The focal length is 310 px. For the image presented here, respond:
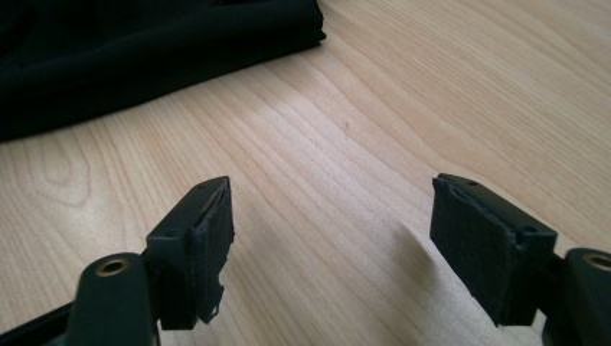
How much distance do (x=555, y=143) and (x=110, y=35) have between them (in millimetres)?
215

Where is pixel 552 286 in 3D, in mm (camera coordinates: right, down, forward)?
(48, 22, 60)

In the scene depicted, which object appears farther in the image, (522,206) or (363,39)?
(363,39)

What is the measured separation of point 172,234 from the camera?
62 mm

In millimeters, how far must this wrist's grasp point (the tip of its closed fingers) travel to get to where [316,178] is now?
14

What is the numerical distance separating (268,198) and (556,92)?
0.15m

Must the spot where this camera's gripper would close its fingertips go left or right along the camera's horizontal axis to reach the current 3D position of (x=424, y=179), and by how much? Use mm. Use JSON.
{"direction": "right", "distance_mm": 39}

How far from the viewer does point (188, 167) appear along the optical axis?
12.7 centimetres

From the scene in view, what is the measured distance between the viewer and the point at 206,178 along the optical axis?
4.91 inches

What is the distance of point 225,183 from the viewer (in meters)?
0.09

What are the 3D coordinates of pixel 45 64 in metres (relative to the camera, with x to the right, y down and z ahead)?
(-0.107, -0.045, 0.128)

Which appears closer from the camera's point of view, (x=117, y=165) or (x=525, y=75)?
(x=117, y=165)

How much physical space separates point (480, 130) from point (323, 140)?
70 millimetres

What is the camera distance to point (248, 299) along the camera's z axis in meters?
0.10

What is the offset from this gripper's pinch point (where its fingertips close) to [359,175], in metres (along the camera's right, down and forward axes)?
(0.013, -0.006, 0.013)

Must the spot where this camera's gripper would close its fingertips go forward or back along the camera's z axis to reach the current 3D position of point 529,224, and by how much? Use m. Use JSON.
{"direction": "back", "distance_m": 0.049}

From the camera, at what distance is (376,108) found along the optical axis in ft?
0.47

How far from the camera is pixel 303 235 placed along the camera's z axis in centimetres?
11.4

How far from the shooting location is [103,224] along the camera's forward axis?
0.12 metres

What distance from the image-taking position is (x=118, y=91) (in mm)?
139

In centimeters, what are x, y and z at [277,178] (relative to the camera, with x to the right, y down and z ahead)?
(-1.1, 0.2, 12.5)

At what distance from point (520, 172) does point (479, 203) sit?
7.2cm

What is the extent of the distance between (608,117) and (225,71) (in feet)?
0.59

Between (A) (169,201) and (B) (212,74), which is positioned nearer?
(A) (169,201)

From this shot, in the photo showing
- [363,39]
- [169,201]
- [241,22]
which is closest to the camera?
[169,201]

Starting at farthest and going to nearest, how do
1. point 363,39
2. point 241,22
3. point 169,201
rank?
point 363,39, point 241,22, point 169,201

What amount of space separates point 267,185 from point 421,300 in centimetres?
6.8
